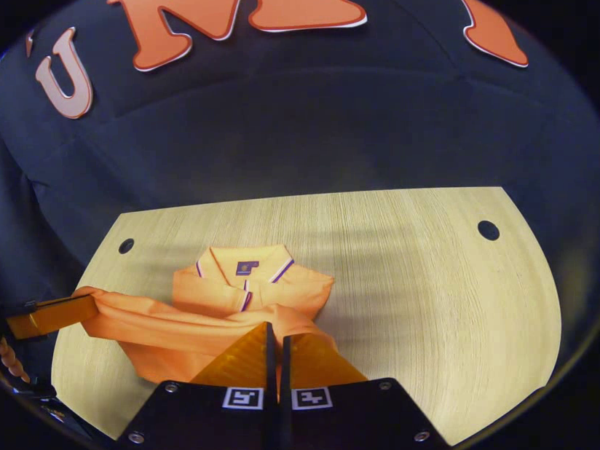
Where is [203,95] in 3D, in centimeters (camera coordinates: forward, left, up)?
(29.2, 14.5, 23.5)

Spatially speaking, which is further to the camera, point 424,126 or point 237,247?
point 237,247

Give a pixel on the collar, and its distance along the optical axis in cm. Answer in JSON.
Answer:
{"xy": [244, 267], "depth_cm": 37.9}

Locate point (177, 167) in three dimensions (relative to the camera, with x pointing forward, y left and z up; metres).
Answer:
(0.435, 0.259, 0.141)

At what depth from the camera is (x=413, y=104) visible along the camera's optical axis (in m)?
0.283

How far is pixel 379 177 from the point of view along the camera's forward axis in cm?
43.2

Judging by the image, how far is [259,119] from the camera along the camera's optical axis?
0.335 metres

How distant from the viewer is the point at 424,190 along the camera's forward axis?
47.0 centimetres

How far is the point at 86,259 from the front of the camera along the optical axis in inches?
22.50

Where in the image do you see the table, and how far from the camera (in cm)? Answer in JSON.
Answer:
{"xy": [447, 300], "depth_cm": 28.8}

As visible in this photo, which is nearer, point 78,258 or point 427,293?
point 427,293

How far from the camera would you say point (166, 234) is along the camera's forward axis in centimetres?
47.6

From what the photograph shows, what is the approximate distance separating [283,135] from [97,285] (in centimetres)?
55.5

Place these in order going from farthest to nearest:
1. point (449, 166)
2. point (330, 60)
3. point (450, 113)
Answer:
point (449, 166)
point (450, 113)
point (330, 60)

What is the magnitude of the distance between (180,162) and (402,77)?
1.449 ft

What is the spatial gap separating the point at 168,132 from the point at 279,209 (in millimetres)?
287

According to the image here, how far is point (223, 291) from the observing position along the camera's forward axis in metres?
0.344

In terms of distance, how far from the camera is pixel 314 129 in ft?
1.142

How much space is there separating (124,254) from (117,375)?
0.332m
